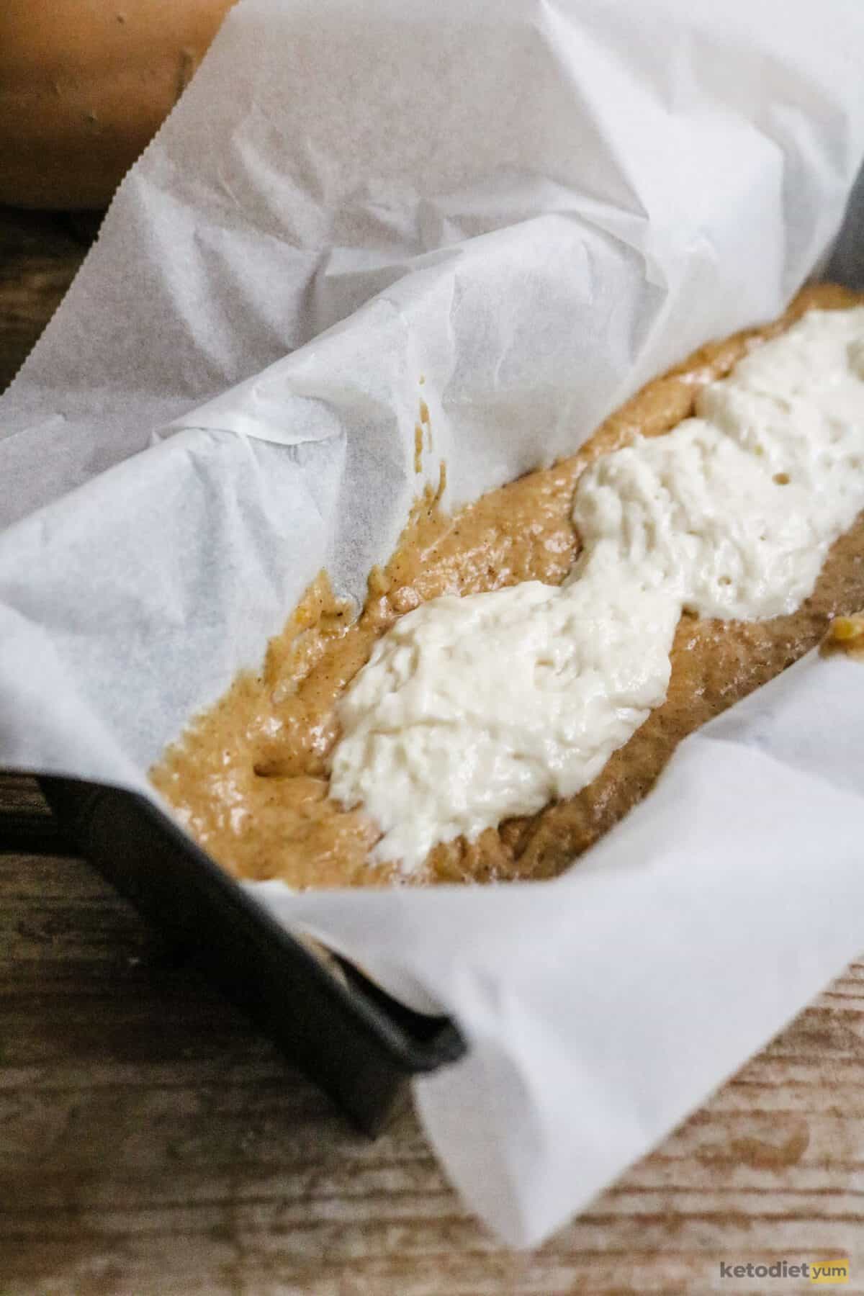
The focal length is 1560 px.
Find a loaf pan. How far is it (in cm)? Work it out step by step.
Location: (257, 957)
Edge pixels: (43, 777), (408, 1081)
Span in the image = √((408 − 43)² + (1081 − 777)²) = 475 px
True span ≈ 10.5 cm
Distance from the camera = focal length × true span / span in the image = 1560 × 10.5 / 475 = 34.5 cm
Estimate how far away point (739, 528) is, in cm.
46.1
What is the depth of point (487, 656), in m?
0.411
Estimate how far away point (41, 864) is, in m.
0.420
